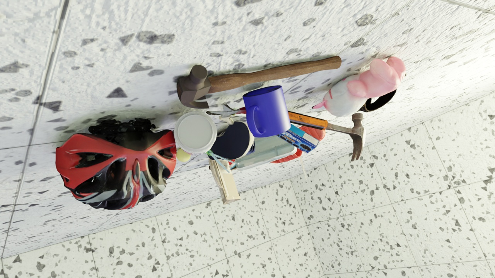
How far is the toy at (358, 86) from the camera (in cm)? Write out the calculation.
Edges: (312, 108), (401, 59)
Physical span across the line of sight ≈ 24.2 cm
Span in the image = √((401 - 312)² + (108 - 59)²) = 102 px
Focal length ≈ 350 px
Depth = focal length × physical span / span in the image = 350 × 24.2 / 102 = 83.0 cm
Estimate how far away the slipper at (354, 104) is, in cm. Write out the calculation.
Edges: (328, 96), (398, 83)
Physical span across the line of sight ≈ 20.4 cm
Span in the image = √((398 - 328)² + (96 - 83)²) = 71 px
Depth = focal length × physical span / span in the image = 350 × 20.4 / 71 = 100.6 cm
